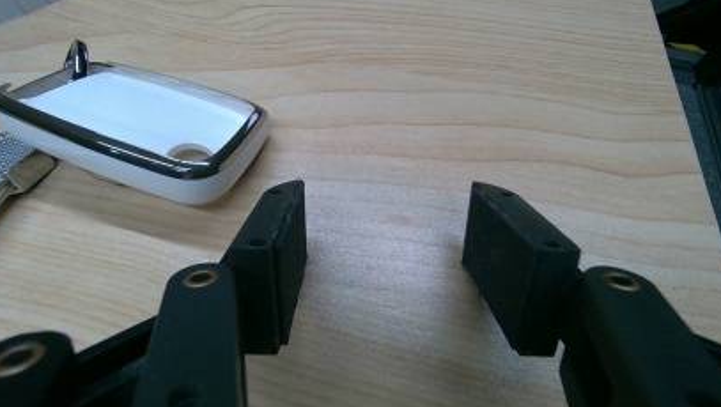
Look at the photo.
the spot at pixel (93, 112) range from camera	4.1 inches
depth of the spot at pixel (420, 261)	4.4 inches
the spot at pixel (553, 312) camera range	2.8 inches
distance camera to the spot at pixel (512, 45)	6.2 inches
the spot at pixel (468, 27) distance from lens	6.4 inches
